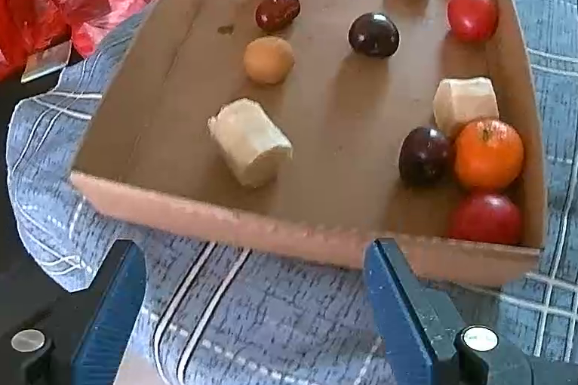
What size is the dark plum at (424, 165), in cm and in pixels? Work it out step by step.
True size ≈ 2.8 cm
Edge pixels: (424, 126), (424, 187)
Size in the image = 187 - 126 = 61 px
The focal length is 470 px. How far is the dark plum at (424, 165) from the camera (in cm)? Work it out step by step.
Distance from the camera = focal length * true size / size in the image = 470 * 2.8 / 61 = 21.6 cm
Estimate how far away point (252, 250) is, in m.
0.203
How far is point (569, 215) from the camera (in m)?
0.193
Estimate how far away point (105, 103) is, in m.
0.215
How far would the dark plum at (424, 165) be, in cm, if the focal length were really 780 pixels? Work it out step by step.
Distance from the camera = focal length * true size / size in the image = 780 * 2.8 / 61 = 35.8 cm
